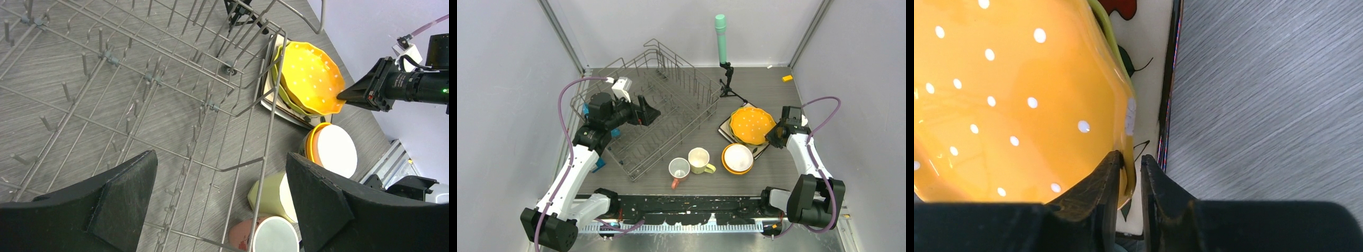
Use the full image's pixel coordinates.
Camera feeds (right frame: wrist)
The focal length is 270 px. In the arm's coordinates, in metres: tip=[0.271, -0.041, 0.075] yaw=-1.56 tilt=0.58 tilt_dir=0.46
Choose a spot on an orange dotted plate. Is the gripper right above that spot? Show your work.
Orange dotted plate: at (993, 90)
Where the gripper would land: (1129, 159)
Error right in the image ≈ -0.089 m
Error up in the image ≈ 0.031 m
Image right, in the arm's axes = (cos(yaw), sin(yaw)) = (cos(-1.56), sin(-1.56)) = (0.011, -1.000)
Image up, in the arm's axes = (-sin(yaw), cos(yaw)) = (1.000, 0.011)
Move = error right × image right + error up × image up = -0.089 × (0.011, -1.000) + 0.031 × (1.000, 0.011) = (0.030, 0.089) m
New position = tip + move = (0.271, -0.041) + (0.030, 0.089) = (0.301, 0.048) m
Length of the move = √(0.030² + 0.089²) = 0.094 m
Lined up (within 0.02 m)? 0.094 ≥ 0.02, so no
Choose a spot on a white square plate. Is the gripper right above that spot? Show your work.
White square plate: at (1150, 59)
Where the gripper would land: (1129, 159)
Error right in the image ≈ 0.003 m
Error up in the image ≈ 0.050 m
Image right, in the arm's axes = (cos(yaw), sin(yaw)) = (cos(-1.56), sin(-1.56)) = (0.011, -1.000)
Image up, in the arm's axes = (-sin(yaw), cos(yaw)) = (1.000, 0.011)
Move = error right × image right + error up × image up = 0.003 × (0.011, -1.000) + 0.050 × (1.000, 0.011) = (0.050, -0.002) m
New position = tip + move = (0.271, -0.041) + (0.050, -0.002) = (0.321, -0.043) m
Length of the move = √(0.050² + (-0.002)²) = 0.050 m
Lined up (within 0.02 m)? 0.050 ≥ 0.02, so no
